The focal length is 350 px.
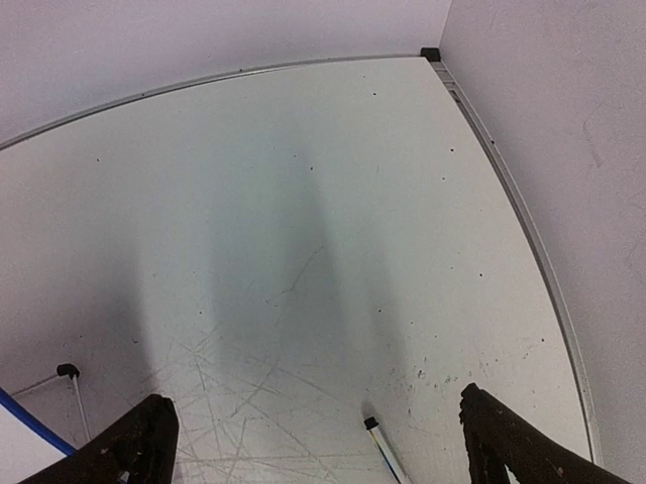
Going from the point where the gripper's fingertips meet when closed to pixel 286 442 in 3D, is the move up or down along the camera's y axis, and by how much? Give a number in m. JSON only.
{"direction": "down", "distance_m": 0.107}

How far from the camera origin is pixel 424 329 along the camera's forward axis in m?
0.28

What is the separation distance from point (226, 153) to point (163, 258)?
0.443 feet

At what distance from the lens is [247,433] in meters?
0.25

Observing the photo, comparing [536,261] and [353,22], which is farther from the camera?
[353,22]

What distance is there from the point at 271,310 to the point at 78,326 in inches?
7.81

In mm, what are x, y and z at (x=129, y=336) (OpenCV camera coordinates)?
(-171, 86, 280)

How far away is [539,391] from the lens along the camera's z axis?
0.25m

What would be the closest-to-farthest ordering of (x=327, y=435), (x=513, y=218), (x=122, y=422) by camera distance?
(x=122, y=422) → (x=327, y=435) → (x=513, y=218)

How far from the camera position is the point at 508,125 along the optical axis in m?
0.36

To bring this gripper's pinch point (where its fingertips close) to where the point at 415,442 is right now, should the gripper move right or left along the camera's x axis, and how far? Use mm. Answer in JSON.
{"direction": "right", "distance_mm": 78}

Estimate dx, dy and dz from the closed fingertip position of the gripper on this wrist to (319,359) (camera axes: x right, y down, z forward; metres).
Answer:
(0.000, 0.045, 0.180)

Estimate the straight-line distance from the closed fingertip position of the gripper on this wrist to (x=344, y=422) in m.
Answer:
0.18

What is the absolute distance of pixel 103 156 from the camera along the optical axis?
1.225ft

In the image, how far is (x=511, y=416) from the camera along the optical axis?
0.07 metres

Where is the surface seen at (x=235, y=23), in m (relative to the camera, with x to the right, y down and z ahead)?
(-0.106, -0.288, 0.388)

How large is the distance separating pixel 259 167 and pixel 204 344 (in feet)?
0.61

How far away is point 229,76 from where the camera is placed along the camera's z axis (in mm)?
436

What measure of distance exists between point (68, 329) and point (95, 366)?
0.05 m

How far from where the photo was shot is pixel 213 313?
0.29 m

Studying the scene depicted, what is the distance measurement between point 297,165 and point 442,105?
210mm

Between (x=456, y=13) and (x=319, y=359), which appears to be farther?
(x=456, y=13)

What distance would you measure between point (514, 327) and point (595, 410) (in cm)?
13.3

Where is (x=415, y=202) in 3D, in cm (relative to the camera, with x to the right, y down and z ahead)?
(9.9, -4.0, 33.9)

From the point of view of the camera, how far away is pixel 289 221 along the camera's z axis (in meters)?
0.33

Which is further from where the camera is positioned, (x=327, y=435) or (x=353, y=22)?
(x=353, y=22)

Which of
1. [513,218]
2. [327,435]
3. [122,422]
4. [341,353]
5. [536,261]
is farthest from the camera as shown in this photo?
[513,218]
